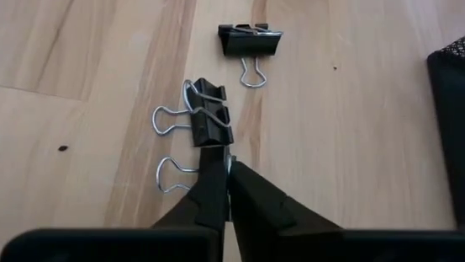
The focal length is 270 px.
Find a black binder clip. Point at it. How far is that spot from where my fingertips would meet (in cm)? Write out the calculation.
Where the fingertips would meet: pixel (226, 173), depth ~ 10.9 cm
Black binder clip: pixel (247, 40), depth ~ 15.9 cm
Ahead = object depth - fingertip depth = 15.9 - 10.9 = 5.0 cm
Right of the fingertips ~ 1.8 cm
Down from the fingertips ~ -6.9 cm
Distance = sqrt(ahead**2 + right**2 + down**2) = sqrt(5.0**2 + 1.8**2 + (-6.9)**2) = 8.7 cm
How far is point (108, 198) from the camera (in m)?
0.129
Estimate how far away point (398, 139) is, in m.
0.169
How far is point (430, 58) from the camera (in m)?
0.192
